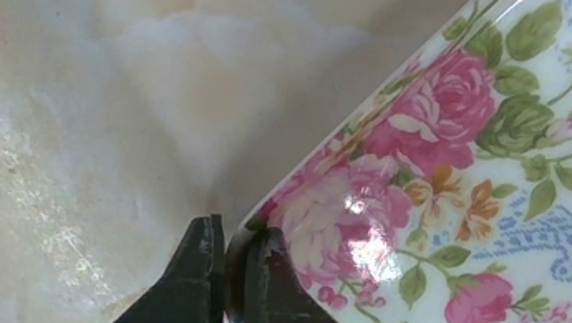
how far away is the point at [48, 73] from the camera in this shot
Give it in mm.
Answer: In camera coordinates, the point at [48, 73] has a depth of 139 mm.
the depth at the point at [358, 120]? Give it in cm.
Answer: Seen from the camera, the point at [358, 120] lies at a depth of 14.6 cm.
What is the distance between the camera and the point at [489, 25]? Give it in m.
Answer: From the lens, the point at [489, 25] is about 0.141 m away.
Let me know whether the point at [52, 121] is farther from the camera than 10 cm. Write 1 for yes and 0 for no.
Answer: 1
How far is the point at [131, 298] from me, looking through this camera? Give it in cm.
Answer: The distance from the camera to the point at [131, 298] is 15.9 cm.
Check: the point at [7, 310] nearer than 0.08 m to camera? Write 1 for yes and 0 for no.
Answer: 0
